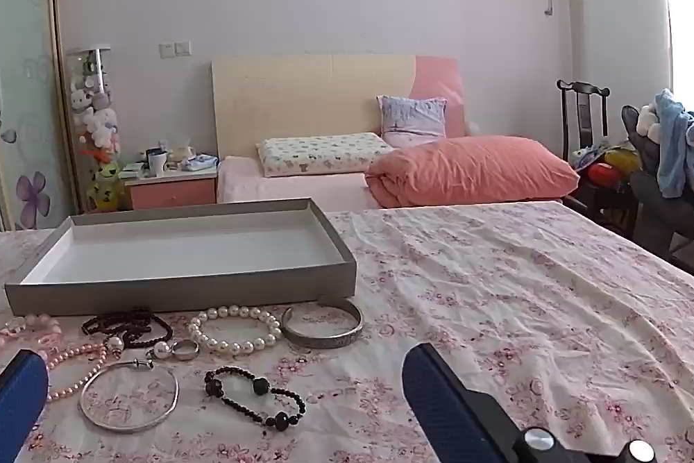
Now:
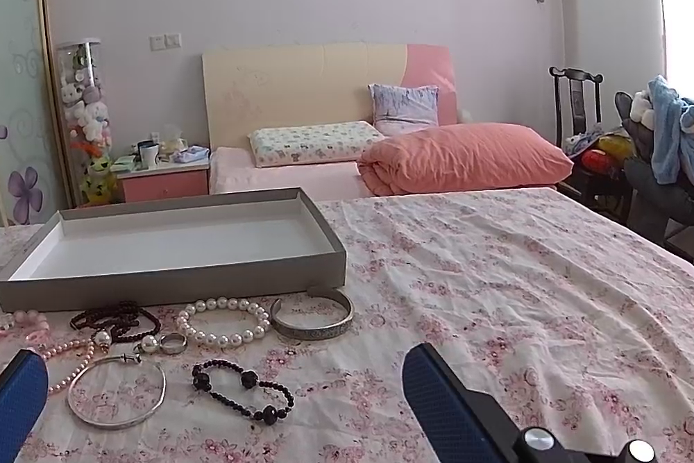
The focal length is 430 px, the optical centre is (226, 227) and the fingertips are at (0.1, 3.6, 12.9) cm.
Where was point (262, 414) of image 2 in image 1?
[274, 420]
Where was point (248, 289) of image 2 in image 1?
[259, 298]
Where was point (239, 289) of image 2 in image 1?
[250, 297]
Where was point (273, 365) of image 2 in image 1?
[284, 372]
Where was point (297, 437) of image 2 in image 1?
[308, 443]
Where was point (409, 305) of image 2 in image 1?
[418, 316]
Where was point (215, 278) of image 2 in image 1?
[226, 286]
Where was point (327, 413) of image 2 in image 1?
[338, 420]
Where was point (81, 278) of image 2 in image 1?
[93, 284]
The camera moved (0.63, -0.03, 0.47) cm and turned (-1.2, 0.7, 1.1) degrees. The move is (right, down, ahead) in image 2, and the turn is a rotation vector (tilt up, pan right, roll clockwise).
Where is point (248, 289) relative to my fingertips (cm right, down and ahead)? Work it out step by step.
In image 1: (259, 298)
Lens distortion: small
Corrected for the turn = (259, 298) rotated by (1.2, -0.7, -1.1) degrees = (255, 288)
Parallax in x = 255 - 248 = 7 px, too small to triangulate
Estimated depth ~ 36.1 cm
Right of the camera = (x - centre x) * depth / focal length = (248 - 226) * 36.1 / 430 = 1.8 cm
Down from the camera = (y - centre y) * depth / focal length = (289 - 227) * 36.1 / 430 = 5.2 cm
Offset = (right, down, depth) - fingertips = (1.8, 5.2, 36.1) - (0.1, 3.6, 12.9) = (1.7, 1.6, 23.2) cm
Would closing now pinch that exact spot? no
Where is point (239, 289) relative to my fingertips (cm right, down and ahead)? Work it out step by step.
In image 1: (250, 297)
Lens distortion: small
Corrected for the turn = (250, 297) rotated by (1.2, -0.7, -1.1) degrees = (246, 287)
Parallax in x = 246 - 239 = 7 px, too small to triangulate
Estimated depth ~ 36.0 cm
Right of the camera = (x - centre x) * depth / focal length = (239 - 226) * 36.0 / 430 = 1.1 cm
Down from the camera = (y - centre y) * depth / focal length = (289 - 227) * 36.0 / 430 = 5.2 cm
Offset = (right, down, depth) - fingertips = (1.1, 5.2, 36.0) - (0.1, 3.6, 12.9) = (1.0, 1.6, 23.1) cm
Would closing now pinch that exact spot? no
